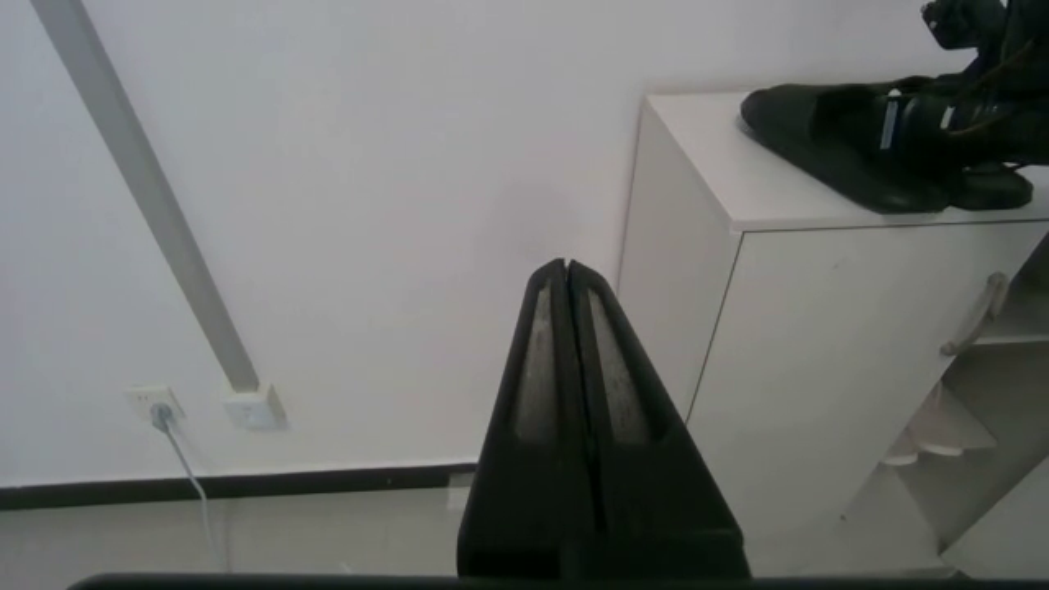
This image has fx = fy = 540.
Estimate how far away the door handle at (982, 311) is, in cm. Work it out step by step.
True span ≈ 7.3 cm
Edges: (953, 355), (1007, 277)
Span in the image = √((1007 − 953)² + (355 − 277)²) = 95 px
Depth = focal length × true span ÷ span in the image = 540 × 7.3 ÷ 95 = 41.5 cm
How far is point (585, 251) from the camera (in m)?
0.64
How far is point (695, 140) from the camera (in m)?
0.43
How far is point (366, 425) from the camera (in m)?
0.81
